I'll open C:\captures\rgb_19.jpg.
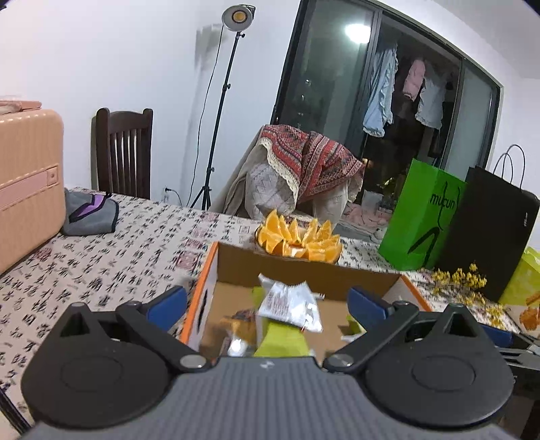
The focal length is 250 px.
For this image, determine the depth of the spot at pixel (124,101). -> Looks like 0.747 m.
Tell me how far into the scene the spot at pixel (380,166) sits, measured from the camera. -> Close to 2.939 m.
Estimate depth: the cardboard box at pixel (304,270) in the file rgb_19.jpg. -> Roughly 0.385 m.
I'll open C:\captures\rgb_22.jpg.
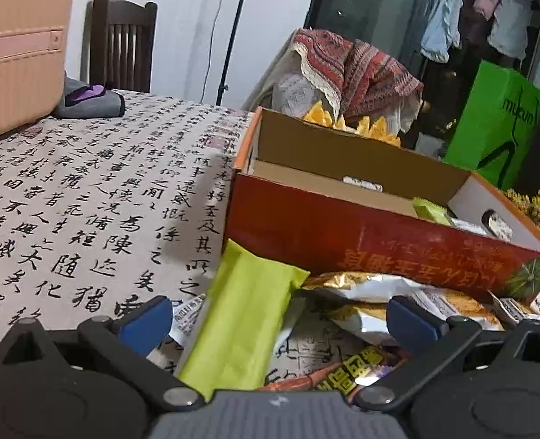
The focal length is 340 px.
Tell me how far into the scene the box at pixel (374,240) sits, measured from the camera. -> The box at pixel (374,240) sits about 0.233 m away.
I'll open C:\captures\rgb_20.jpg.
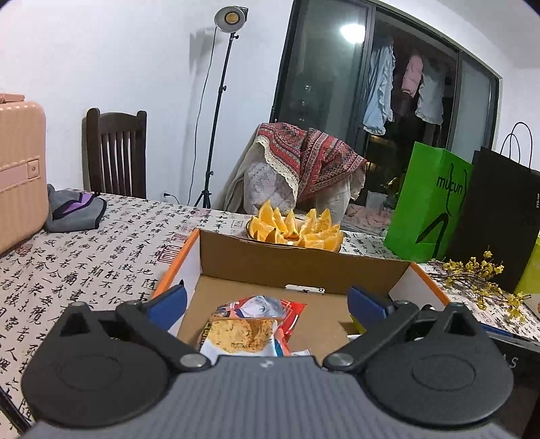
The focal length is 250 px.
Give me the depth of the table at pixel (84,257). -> 0.313 m or so.
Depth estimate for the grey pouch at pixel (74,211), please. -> Maybe 0.401 m.
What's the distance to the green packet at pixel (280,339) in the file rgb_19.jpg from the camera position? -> About 0.192 m.
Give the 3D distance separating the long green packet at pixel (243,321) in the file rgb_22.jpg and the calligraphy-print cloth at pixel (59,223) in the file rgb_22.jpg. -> That's roughly 0.180 m.
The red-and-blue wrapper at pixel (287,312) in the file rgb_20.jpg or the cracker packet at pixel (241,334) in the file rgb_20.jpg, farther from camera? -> I think the red-and-blue wrapper.
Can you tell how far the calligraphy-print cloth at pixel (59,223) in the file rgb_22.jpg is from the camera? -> It's roughly 0.233 m from the lens.
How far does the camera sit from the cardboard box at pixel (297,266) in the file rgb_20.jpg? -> That's 0.342 m.
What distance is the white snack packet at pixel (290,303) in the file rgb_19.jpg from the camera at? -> It's 0.234 m away.
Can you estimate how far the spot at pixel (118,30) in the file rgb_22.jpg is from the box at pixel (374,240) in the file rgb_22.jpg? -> I'd say 0.929 m.
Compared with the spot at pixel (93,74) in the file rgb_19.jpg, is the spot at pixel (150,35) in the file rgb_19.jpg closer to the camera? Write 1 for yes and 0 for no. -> 0
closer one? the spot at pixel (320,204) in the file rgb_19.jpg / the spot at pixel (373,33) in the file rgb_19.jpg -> The spot at pixel (320,204) in the file rgb_19.jpg is closer.
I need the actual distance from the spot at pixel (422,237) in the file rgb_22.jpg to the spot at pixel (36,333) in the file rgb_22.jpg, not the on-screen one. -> Roughly 0.236 m in a straight line.
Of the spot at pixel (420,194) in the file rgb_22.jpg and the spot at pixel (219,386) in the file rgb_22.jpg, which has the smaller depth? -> Going with the spot at pixel (219,386) in the file rgb_22.jpg.
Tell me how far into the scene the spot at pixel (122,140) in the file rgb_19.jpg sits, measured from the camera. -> 0.791 m or so.
